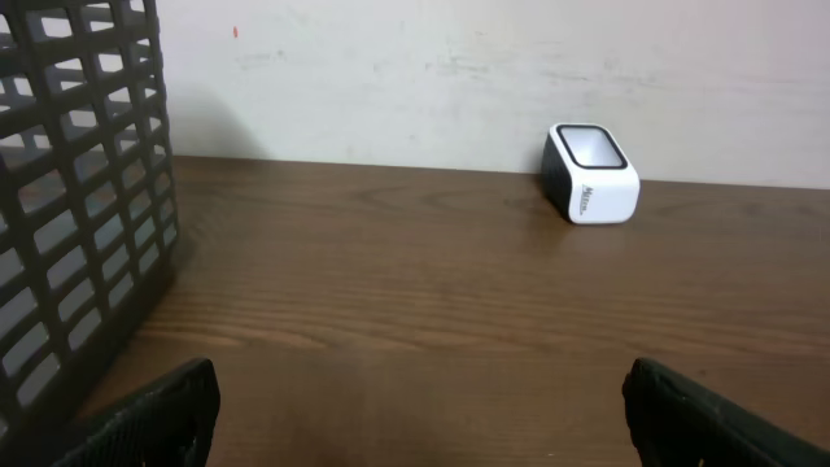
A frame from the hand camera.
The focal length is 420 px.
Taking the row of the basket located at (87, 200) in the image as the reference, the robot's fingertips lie below it.
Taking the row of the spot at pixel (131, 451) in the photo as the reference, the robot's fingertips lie above it.
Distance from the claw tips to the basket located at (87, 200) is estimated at 243 millimeters.
